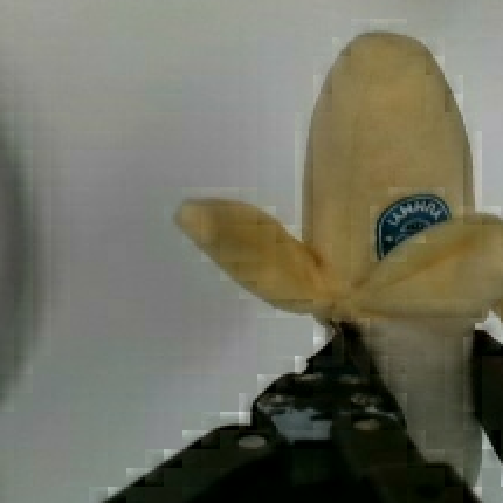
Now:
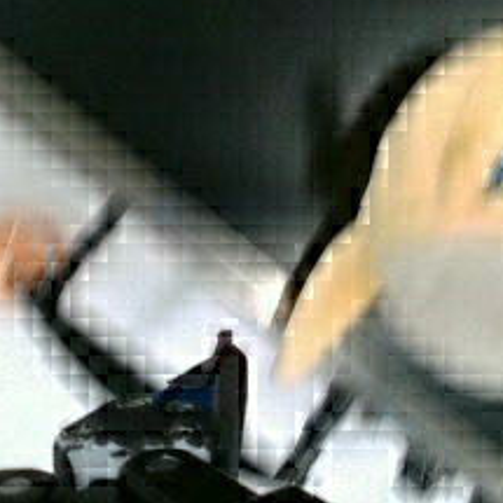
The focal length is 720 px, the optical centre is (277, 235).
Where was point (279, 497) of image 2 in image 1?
on the gripper
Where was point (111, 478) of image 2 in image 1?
on the gripper
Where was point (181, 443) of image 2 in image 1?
on the gripper
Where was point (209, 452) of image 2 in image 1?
on the gripper
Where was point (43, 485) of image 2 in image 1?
on the gripper
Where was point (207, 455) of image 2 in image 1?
on the gripper
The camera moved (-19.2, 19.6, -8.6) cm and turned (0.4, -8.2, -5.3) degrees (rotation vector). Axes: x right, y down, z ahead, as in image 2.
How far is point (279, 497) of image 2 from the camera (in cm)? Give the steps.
In image 1: it moves with the camera, so can't triangulate
Estimated depth ≈ 8.5 cm
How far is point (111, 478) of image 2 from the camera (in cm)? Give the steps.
In image 1: it moves with the camera, so can't triangulate
Estimated depth ≈ 10.6 cm
